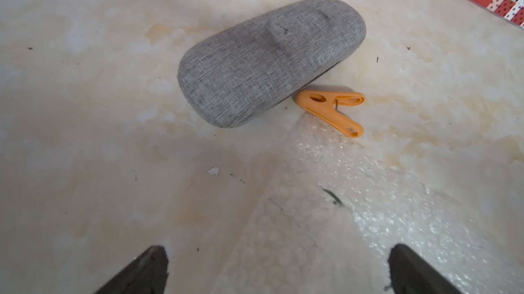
Prompt: How far should the jaws open to grab the oblong grey case at <257, 62> (centimeters)?
Response: 5.7 centimeters

Prompt: Please compare the orange clip and the bubble wrap and say which is nearer to the camera.
Response: the bubble wrap

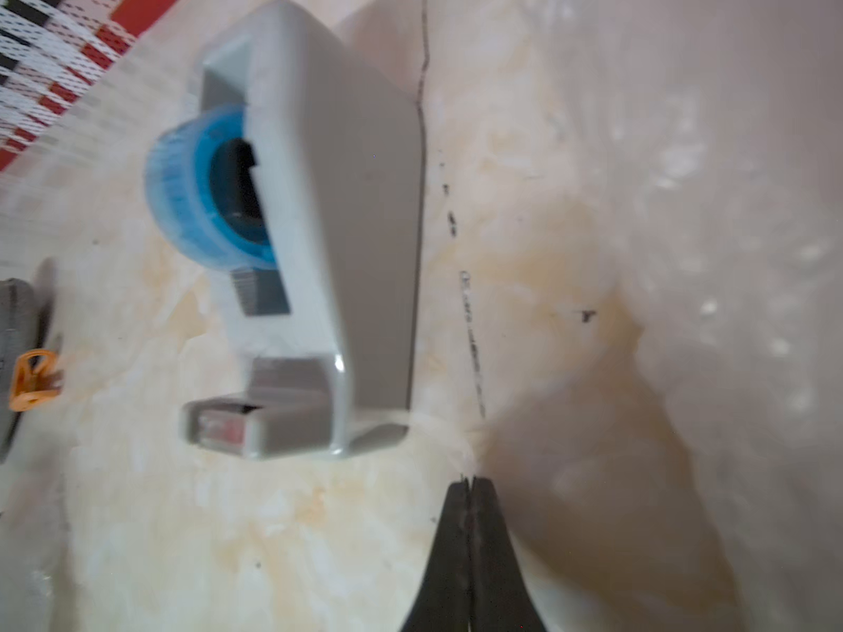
Prompt: How far should the jaws open to grab the blue-cored tape roll (centimeters)?
Response: 2.4 centimeters

